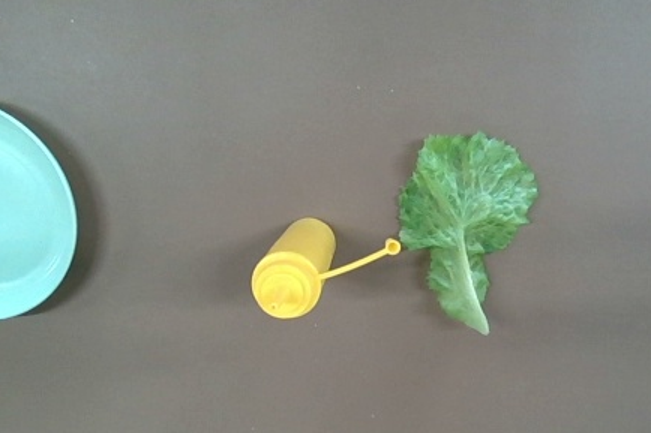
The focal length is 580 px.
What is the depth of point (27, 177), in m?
0.511
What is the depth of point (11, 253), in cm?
53.2
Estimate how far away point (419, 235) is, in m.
0.509
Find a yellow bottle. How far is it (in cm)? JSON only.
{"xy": [290, 276], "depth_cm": 37.9}
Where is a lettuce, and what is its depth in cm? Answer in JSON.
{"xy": [467, 198], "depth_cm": 49.3}
